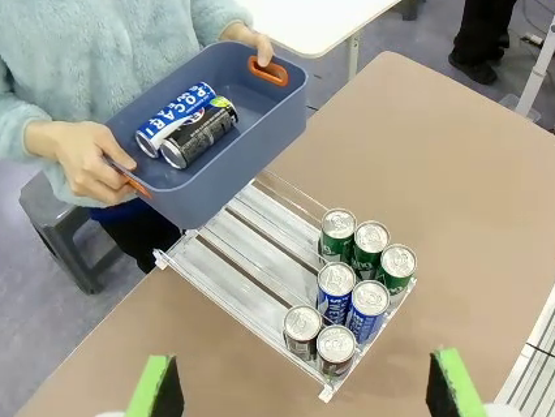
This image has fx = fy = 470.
**Question:** Which direction should a lid resting on the blue beverage can at (336, 279) be shifted in the image to cover the black can at (206, 127) instead, right or left?
A: left B: right
**Answer:** A

**Question:** Which way should the wrist shift in the image, left or right, to go from hovering above the blue beverage can at (336, 279) to hovering above the black can at (206, 127)?
A: right B: left
**Answer:** B

